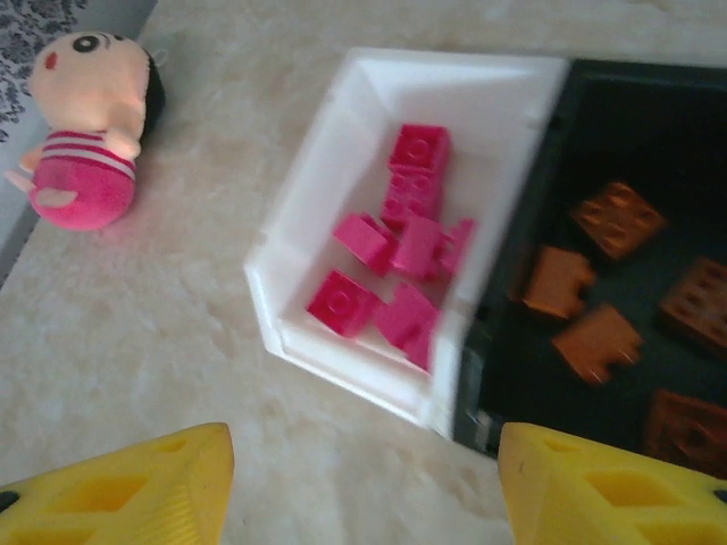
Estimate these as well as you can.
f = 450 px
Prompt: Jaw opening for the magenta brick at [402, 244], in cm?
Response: About 2.3 centimeters, judging by the image.

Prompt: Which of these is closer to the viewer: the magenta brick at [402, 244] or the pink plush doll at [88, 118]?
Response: The magenta brick is closer.

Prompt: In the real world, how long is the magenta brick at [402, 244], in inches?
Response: around 1.4 inches

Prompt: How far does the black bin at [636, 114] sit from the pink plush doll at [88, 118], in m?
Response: Roughly 0.405 meters.

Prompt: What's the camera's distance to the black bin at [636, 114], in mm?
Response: Maybe 199 millimeters.

